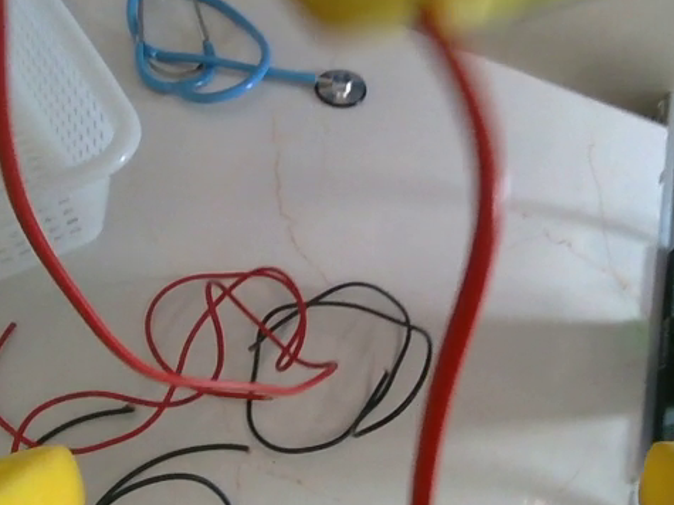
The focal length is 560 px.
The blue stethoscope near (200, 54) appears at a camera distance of 50.1 cm.
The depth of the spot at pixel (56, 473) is 8.8 cm.
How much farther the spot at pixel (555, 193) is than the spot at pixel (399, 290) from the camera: 7.2 cm.
